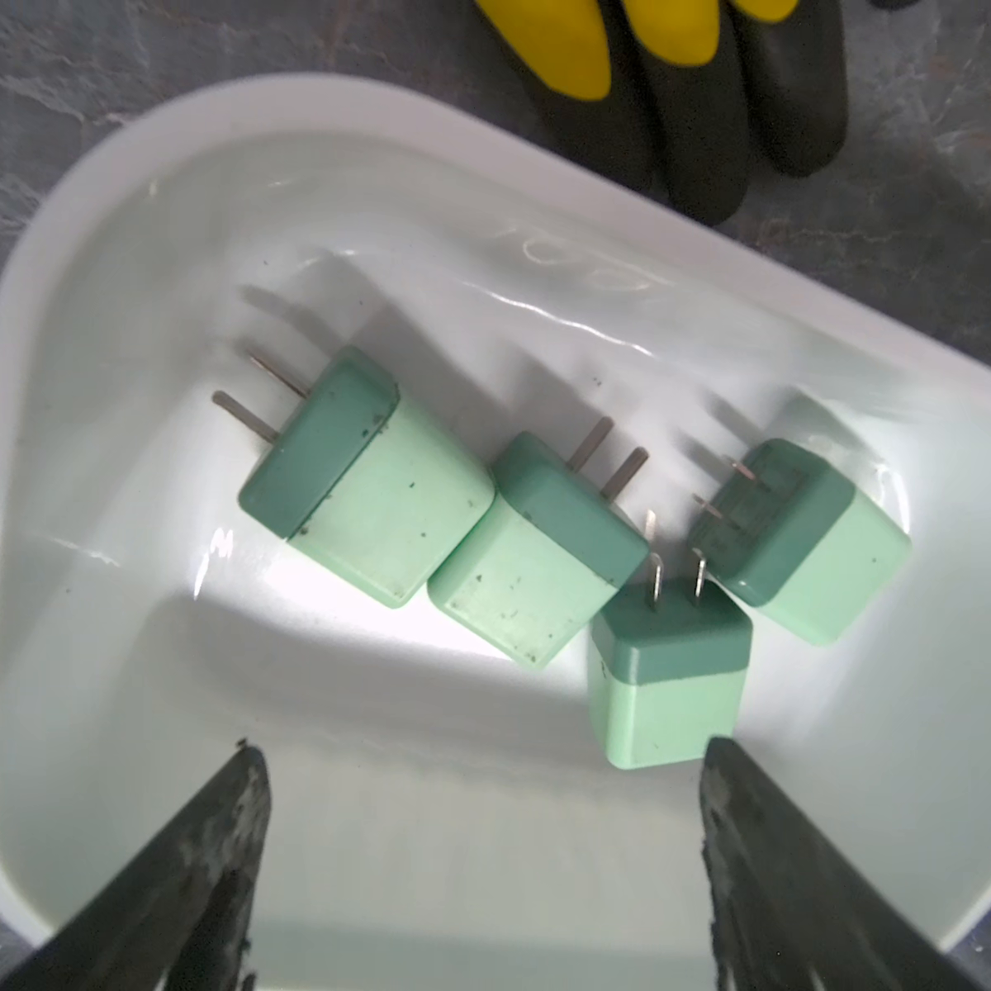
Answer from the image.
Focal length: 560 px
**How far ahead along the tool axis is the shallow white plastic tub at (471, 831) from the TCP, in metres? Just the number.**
0.042

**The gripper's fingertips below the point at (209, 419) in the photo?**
yes

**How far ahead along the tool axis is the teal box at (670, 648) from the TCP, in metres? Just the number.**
0.053

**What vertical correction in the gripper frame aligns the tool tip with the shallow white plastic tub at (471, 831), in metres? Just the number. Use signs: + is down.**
0.073

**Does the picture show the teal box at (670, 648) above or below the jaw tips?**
above

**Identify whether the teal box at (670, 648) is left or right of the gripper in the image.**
right

